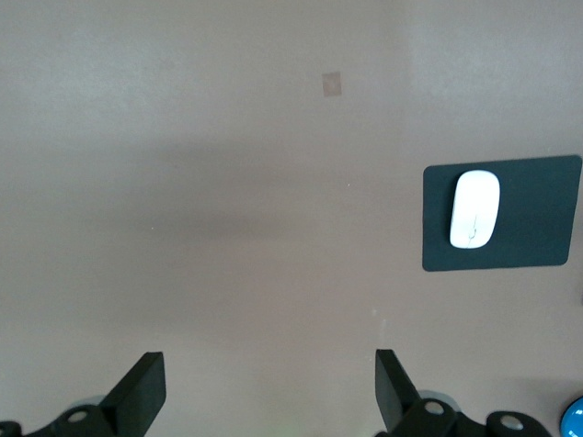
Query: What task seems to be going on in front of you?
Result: No task is clearly under way, though I may be about to handle the white computer mouse resting on its dark pad.
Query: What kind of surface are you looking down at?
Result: I'm looking down at a plain, smooth, light grey-beige surface.
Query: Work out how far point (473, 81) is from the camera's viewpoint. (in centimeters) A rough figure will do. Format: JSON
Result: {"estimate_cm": 46}
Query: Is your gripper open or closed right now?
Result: My gripper is open, with its two black fingers spread well apart.
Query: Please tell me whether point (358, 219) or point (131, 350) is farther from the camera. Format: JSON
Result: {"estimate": "point (131, 350)"}
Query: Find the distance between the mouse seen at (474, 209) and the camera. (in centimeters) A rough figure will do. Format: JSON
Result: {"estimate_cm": 48}
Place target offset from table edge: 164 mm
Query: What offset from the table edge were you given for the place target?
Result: The place target's offset from the table edge was given as 164 mm.
